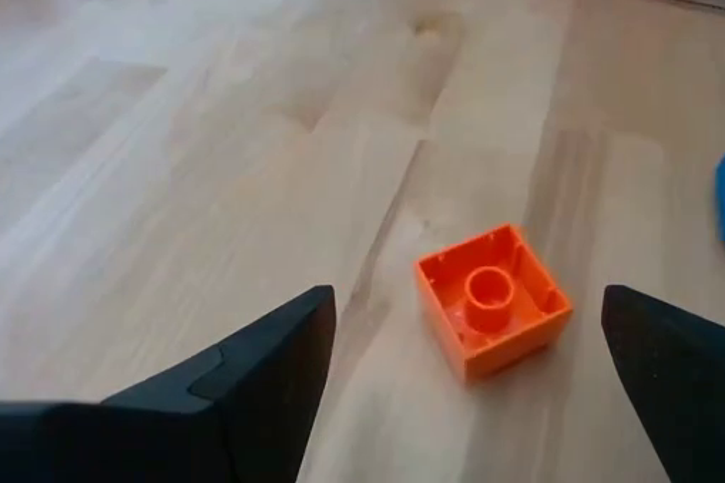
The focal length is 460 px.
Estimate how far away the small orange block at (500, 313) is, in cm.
12.3
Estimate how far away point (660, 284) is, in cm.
14.6
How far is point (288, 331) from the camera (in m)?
0.081
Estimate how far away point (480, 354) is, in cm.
11.4
